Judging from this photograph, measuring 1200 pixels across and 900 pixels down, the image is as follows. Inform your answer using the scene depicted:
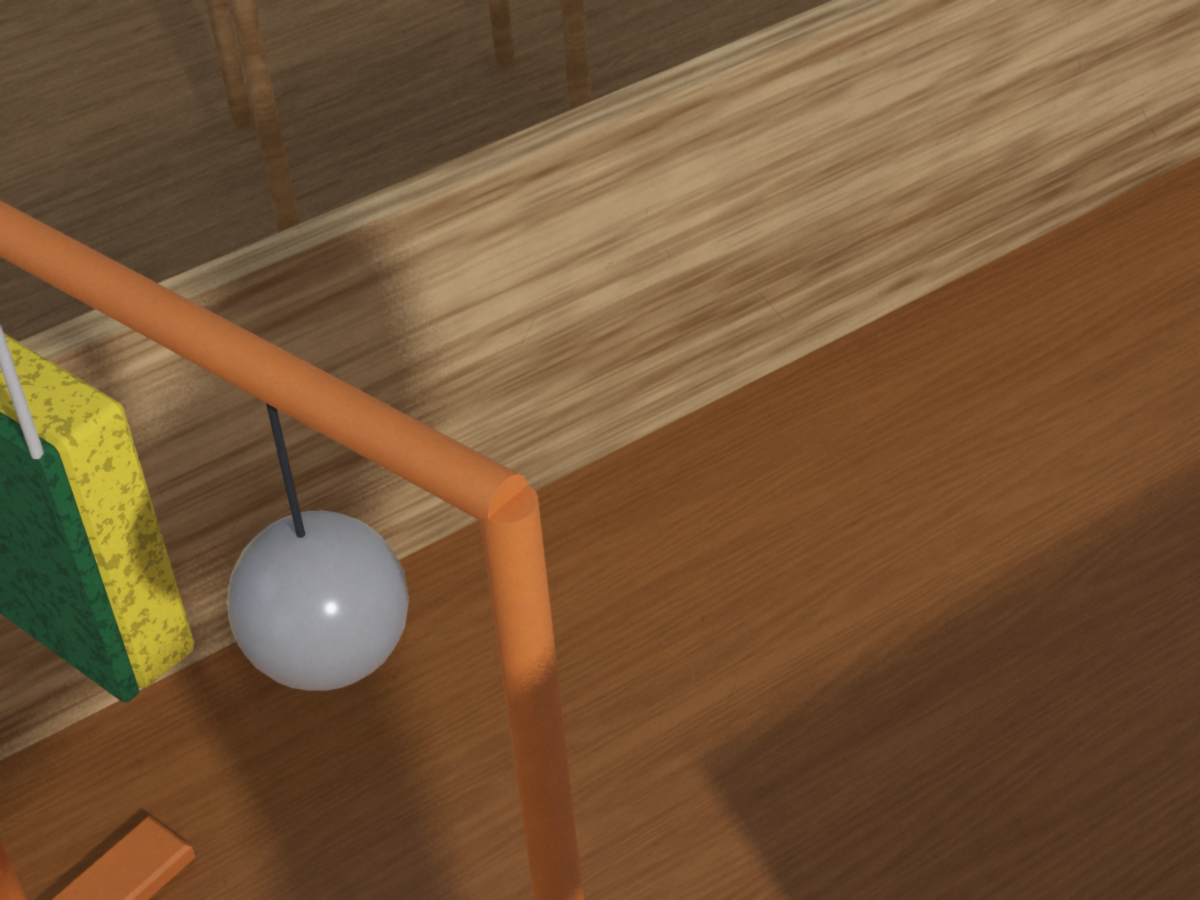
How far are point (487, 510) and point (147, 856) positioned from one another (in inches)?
22.52

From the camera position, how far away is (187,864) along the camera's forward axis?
2.964 feet

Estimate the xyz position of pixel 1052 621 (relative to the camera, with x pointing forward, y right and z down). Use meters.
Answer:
(0.984, 0.226, 0.086)

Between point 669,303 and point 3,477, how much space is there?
1.791ft

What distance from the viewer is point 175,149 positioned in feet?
8.81

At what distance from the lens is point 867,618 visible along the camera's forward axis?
0.99 meters

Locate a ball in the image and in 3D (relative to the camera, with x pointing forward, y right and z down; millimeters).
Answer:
(317, 601), at (448, -64, 35)

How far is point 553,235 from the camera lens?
97.9 centimetres

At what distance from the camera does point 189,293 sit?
2.874ft

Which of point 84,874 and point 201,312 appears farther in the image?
point 84,874

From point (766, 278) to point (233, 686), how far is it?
0.36 meters

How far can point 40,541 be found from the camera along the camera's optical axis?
56.7 centimetres

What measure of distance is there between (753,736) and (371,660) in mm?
505

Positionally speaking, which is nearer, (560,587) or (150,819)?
(150,819)

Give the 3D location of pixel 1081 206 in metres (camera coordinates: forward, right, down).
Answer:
(1.226, 0.300, -0.152)

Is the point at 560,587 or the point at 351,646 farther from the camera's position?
the point at 560,587

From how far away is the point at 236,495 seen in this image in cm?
95.2

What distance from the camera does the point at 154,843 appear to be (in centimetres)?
90.1
